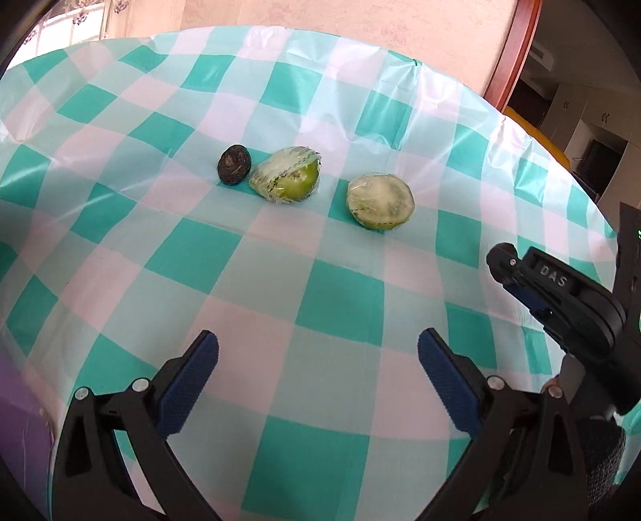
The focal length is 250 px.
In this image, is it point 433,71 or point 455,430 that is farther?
point 433,71

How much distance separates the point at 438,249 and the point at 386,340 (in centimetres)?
12.7

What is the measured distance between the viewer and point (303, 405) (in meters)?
0.115

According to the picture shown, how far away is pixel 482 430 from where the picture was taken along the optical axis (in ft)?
0.145

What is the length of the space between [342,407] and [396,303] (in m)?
0.087

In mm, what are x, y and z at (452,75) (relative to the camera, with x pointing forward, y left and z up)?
(423, -337, 480)

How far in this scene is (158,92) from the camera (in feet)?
0.625

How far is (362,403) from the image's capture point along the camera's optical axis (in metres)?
0.122

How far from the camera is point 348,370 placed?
0.438 feet

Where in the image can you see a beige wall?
(320, 15)

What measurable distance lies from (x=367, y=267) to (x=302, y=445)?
0.448ft

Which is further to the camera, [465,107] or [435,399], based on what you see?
[465,107]

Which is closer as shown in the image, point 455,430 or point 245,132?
point 455,430

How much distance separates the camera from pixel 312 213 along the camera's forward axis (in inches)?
8.74

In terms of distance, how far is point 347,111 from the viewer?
23.0cm

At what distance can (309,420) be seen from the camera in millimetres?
110

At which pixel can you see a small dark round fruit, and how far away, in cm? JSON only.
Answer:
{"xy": [234, 164], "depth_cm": 21.0}

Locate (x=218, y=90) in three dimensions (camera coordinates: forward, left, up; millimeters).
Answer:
(216, 117, 200)

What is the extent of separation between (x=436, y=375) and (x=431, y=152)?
0.795 feet
